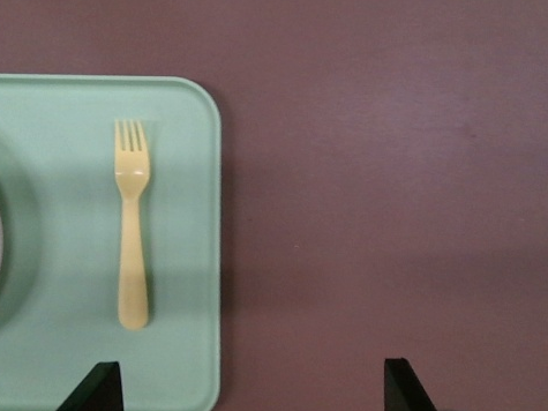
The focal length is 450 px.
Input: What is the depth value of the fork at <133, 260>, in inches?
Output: It's roughly 13.4 in from the lens.
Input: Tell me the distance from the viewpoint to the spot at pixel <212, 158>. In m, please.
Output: Depth: 0.331 m.
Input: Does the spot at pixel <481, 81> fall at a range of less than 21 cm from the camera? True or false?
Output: false
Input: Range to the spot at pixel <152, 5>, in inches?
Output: Looks like 12.7 in.
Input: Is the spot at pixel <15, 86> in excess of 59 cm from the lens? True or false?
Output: false
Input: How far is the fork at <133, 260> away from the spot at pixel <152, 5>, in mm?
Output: 188 mm
